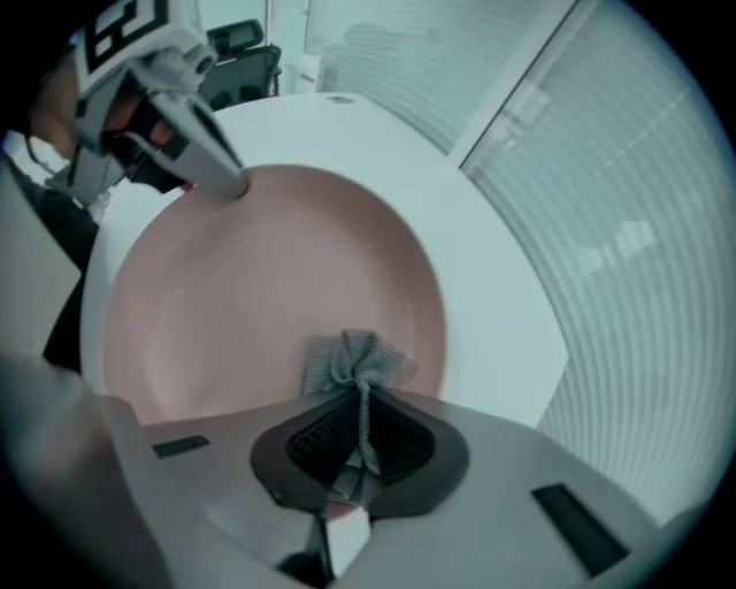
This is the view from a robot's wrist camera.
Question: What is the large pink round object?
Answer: It is a shallow pan or dish.

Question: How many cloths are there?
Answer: Just one.

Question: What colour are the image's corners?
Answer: Black.

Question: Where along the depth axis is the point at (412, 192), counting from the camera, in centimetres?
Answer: Around 18.9 cm.

